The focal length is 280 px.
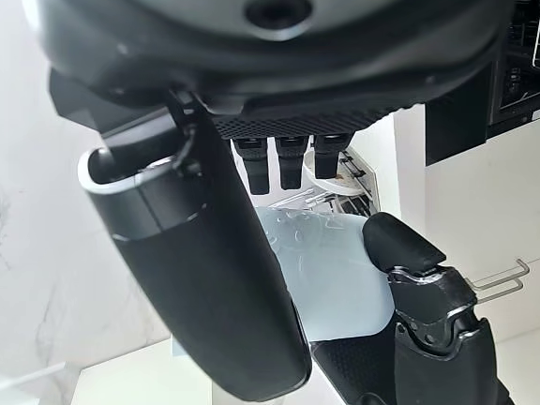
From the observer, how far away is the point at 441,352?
12.6cm

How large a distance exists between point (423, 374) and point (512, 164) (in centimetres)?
46.0

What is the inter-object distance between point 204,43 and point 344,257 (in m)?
0.125

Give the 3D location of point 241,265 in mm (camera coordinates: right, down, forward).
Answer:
(-6, 14, 63)

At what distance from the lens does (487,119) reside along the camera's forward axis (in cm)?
38.9

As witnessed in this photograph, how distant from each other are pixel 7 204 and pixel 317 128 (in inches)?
39.49

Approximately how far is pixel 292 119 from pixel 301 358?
0.072m

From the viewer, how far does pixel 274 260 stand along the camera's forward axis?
74 millimetres

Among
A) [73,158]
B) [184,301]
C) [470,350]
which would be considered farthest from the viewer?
[73,158]

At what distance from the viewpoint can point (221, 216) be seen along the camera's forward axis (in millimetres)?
58

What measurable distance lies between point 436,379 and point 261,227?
0.122 m

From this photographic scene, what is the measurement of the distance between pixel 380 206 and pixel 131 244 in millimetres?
463

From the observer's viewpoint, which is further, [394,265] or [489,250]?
[489,250]

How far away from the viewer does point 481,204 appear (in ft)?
1.612

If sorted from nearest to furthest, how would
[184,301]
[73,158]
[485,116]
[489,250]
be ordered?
1. [184,301]
2. [485,116]
3. [489,250]
4. [73,158]

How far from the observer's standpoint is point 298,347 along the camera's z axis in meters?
0.084

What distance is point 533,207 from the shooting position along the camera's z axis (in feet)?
1.721

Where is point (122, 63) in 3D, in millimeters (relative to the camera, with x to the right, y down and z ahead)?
(-24, -23, 46)

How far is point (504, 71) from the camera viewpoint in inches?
13.91

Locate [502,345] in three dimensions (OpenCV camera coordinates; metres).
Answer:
(0.672, 0.416, 0.836)

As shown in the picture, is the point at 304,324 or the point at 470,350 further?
the point at 304,324

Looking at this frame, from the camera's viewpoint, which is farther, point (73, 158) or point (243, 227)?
point (73, 158)

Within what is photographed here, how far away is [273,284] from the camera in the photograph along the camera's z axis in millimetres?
71
